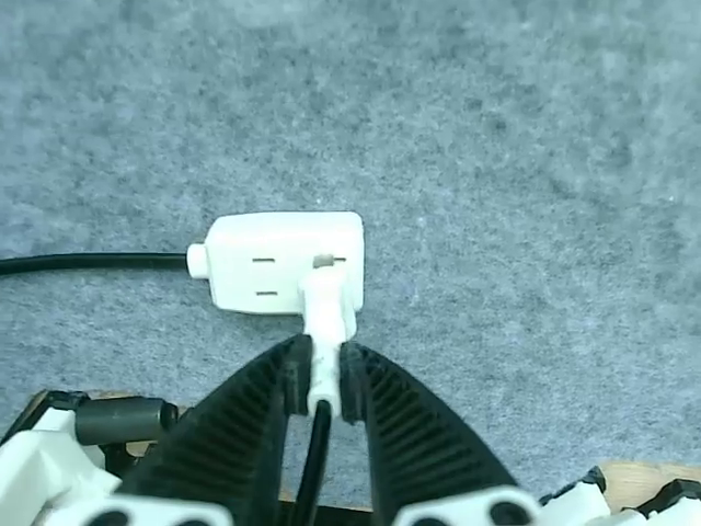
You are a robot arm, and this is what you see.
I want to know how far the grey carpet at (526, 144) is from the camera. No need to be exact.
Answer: about 155 mm
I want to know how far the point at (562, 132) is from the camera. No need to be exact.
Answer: about 153 mm
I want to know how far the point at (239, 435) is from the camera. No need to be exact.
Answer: about 93 mm
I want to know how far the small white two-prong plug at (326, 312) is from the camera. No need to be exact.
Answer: about 138 mm
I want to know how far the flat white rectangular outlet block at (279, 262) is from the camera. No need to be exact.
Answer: about 152 mm
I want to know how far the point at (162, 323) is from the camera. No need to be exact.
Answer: about 181 mm
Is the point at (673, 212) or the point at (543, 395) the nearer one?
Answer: the point at (673, 212)
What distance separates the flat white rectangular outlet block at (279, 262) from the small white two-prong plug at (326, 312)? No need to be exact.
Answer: about 25 mm
